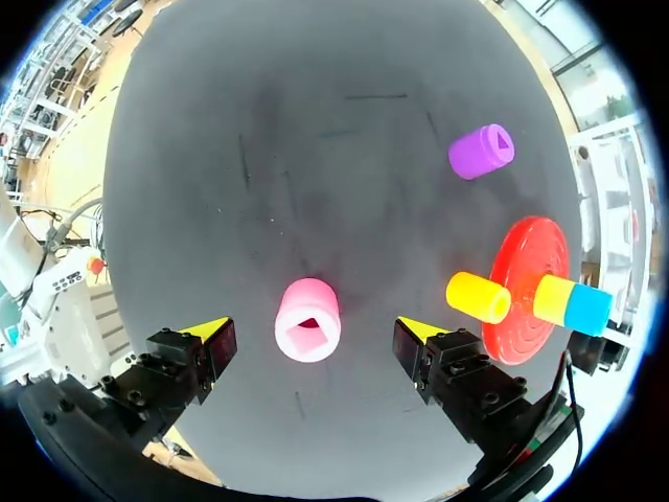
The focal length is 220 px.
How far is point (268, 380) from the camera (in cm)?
16.5
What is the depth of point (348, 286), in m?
0.159
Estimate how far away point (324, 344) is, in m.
0.107
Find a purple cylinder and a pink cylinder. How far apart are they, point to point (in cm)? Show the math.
Purple cylinder: pixel (486, 149), depth: about 11.1 cm
Pink cylinder: pixel (307, 324), depth: about 10.9 cm
Gap in the image plane: about 16.2 cm
Depth gap = 11.1 - 10.9 = 0.2 cm
Distance = sqrt(gap in the image plane^2 + depth gap^2) = sqrt(16.2^2 + 0.2^2) = 16.2 cm
